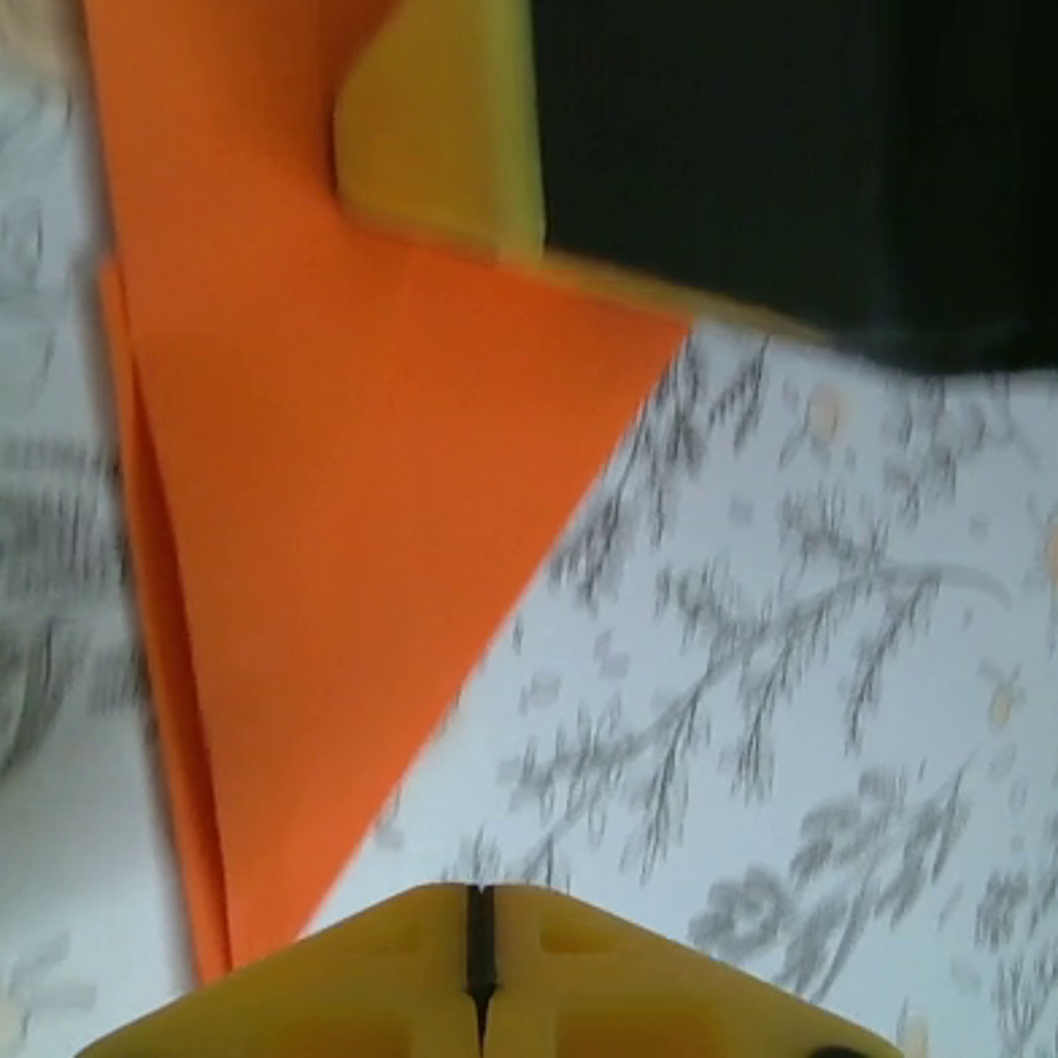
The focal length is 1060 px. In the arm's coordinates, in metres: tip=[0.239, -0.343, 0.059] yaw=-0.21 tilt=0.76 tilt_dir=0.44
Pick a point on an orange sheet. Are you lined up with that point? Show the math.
Orange sheet: pixel (371, 422)
Going straight down, the gripper lands at: (266, 831)
Error right in the picture ≈ 0.015 m
Error up in the picture ≈ 0.051 m
Picture right, in the arm's axes = (cos(yaw), sin(yaw)) = (cos(-0.21), sin(-0.21)) = (0.978, -0.208)
Picture up, in the arm's axes = (-sin(yaw), cos(yaw)) = (0.208, 0.978)
Move = error right × picture right + error up × picture up = 0.015 × (0.978, -0.208) + 0.051 × (0.208, 0.978) = (0.025, 0.047) m
New position = tip + move = (0.239, -0.343) + (0.025, 0.047) = (0.264, -0.296) m
Distance to move = √(0.025² + 0.047²) = 0.053 m
Lined up (within 0.02 m)? 0.053 ≥ 0.02, so no
